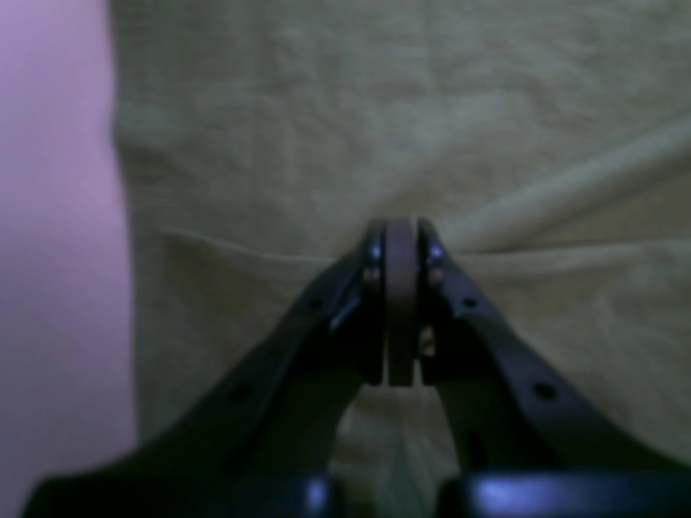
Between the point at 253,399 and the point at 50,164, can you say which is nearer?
the point at 253,399

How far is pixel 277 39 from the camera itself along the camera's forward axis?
0.555ft

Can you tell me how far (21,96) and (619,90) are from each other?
9.69 inches

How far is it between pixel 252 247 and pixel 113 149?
7.1cm

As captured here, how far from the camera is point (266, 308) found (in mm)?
156

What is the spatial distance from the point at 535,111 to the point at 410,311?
10.6cm

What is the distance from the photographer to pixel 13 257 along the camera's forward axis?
17.4 centimetres

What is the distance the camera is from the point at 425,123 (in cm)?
15.4

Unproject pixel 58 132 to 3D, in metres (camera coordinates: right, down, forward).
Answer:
(-0.116, -0.052, 0.176)

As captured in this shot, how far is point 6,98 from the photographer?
18.2 centimetres

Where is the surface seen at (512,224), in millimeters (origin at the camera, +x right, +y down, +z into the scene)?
(64, -13, 143)

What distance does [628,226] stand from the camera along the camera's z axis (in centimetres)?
13.8

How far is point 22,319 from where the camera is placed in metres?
0.171

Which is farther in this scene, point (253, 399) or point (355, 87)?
point (355, 87)

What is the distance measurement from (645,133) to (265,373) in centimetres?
16.3

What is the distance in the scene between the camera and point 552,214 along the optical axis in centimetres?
14.1

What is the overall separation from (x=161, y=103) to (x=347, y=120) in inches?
3.05

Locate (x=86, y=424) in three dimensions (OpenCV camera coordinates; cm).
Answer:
(-9.8, 6.3, 16.2)

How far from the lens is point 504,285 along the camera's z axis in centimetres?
14.1

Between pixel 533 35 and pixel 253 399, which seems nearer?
pixel 253 399

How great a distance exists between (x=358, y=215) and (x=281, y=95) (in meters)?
0.061
